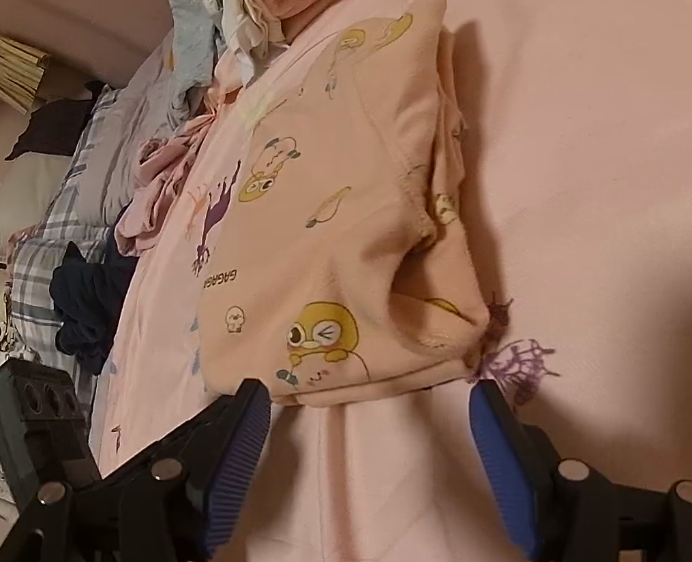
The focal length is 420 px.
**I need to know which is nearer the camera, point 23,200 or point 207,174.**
Point 207,174

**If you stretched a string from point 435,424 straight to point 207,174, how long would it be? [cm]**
45.5 centimeters

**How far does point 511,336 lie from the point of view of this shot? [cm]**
13.3 centimeters

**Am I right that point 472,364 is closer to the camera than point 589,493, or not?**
No

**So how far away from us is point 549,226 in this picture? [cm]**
13.5 centimeters

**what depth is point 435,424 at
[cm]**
14.5 centimeters

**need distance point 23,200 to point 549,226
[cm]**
150.7 centimeters

